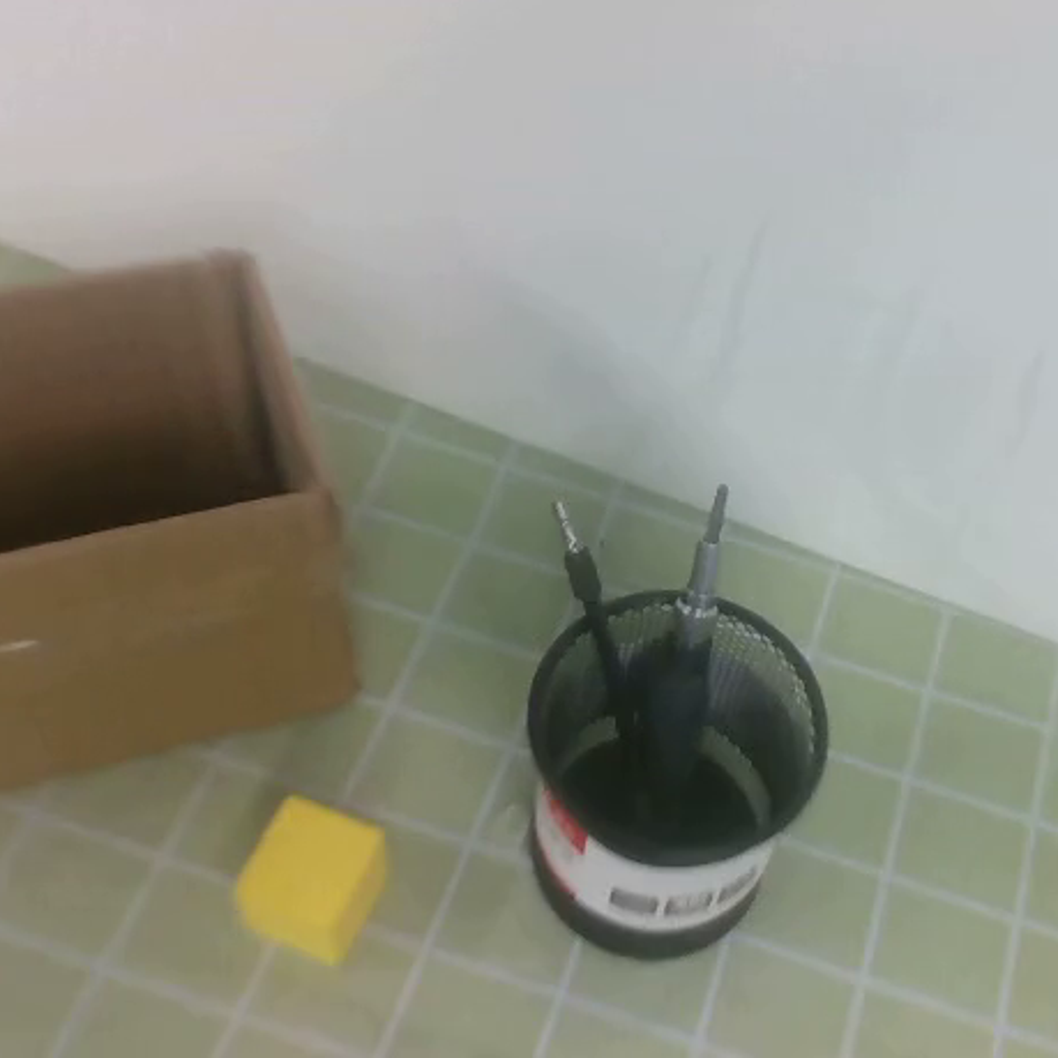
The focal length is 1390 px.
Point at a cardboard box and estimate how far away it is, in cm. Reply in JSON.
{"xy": [72, 637], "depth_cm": 43.8}
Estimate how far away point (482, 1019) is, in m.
0.47
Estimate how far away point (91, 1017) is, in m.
0.46
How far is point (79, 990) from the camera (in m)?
0.46
